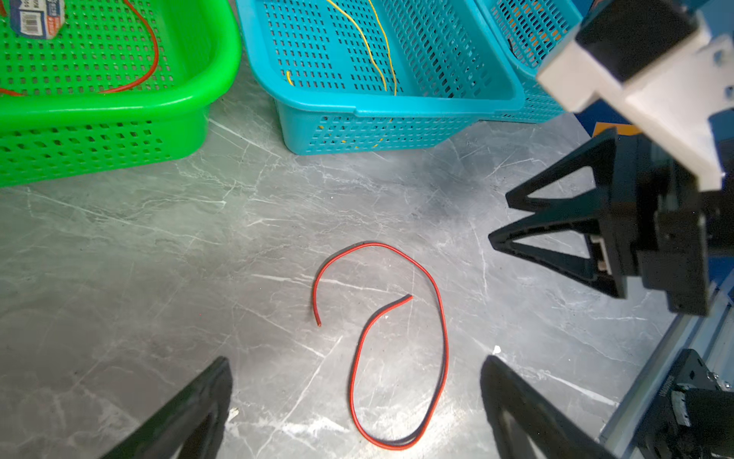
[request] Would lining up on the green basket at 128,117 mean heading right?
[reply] No.
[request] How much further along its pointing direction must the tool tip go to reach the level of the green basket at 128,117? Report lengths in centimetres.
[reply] ~8.2cm.
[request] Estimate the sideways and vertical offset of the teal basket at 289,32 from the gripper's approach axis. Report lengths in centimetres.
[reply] Left: 8.8cm; up: 14.5cm.
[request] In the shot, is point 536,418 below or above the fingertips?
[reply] Below.
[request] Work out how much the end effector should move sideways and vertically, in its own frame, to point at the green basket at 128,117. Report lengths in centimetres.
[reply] Left: 12.1cm; up: 7.5cm.
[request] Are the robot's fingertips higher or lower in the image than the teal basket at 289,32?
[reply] Lower.
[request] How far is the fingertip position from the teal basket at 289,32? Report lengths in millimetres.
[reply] ~372mm.
